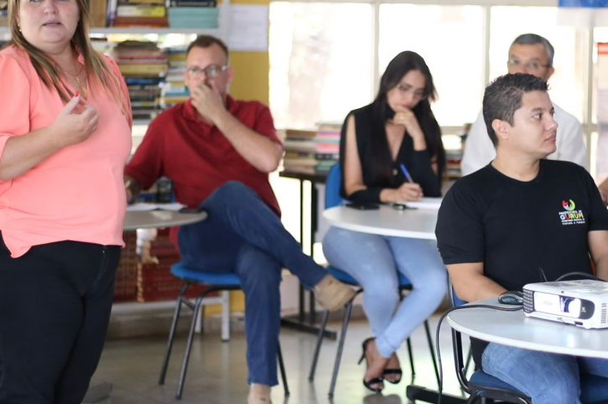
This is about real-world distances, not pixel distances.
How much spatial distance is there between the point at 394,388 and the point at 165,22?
205 cm

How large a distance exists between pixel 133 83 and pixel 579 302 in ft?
12.7

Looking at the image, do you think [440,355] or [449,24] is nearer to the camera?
[440,355]

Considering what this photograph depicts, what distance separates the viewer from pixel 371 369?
574 cm

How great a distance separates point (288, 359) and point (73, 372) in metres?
2.77

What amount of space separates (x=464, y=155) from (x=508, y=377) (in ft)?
7.06

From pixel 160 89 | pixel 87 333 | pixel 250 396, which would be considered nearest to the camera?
pixel 87 333

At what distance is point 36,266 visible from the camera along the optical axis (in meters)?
3.52

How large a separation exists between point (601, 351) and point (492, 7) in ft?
16.8

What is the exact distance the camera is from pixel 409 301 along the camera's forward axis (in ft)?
18.0

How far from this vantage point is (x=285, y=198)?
24.8 ft

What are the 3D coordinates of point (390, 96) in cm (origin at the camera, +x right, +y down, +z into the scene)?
(34, -41, 578)

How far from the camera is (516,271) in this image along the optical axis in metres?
3.84

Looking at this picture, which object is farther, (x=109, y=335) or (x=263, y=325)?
(x=109, y=335)

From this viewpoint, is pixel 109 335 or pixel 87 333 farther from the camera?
pixel 109 335

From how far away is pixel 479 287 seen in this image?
3769 mm

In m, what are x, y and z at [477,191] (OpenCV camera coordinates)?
(0.45, -0.03, 3.88)

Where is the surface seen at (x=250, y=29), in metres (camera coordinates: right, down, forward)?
(-0.25, -0.83, 7.22)

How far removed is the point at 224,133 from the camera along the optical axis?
5.65 m

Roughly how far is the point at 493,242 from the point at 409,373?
243 centimetres

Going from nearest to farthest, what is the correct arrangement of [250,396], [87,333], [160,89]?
[87,333]
[250,396]
[160,89]

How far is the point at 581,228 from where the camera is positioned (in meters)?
3.89

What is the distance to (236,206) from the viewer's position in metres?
5.49
